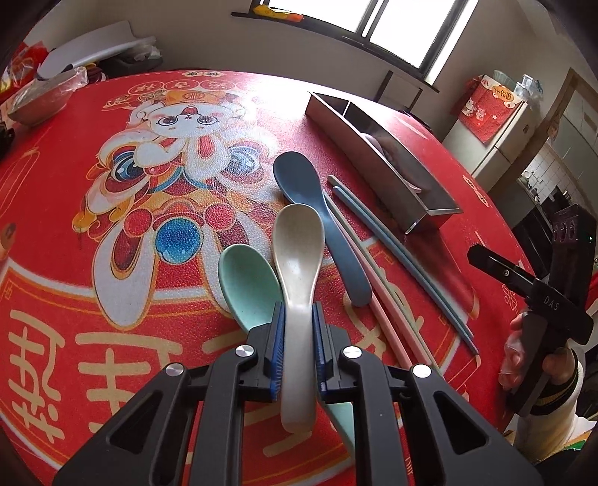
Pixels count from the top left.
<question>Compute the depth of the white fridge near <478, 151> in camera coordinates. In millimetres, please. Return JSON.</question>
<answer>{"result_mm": 1258}</answer>
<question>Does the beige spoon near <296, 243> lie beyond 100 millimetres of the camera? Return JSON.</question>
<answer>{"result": true}</answer>
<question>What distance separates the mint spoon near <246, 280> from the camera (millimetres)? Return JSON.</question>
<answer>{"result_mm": 125}</answer>
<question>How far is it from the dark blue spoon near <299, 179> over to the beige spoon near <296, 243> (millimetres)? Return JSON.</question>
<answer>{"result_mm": 71}</answer>
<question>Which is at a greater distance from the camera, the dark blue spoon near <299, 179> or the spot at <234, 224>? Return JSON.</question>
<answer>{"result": "dark blue spoon near <299, 179>"}</answer>
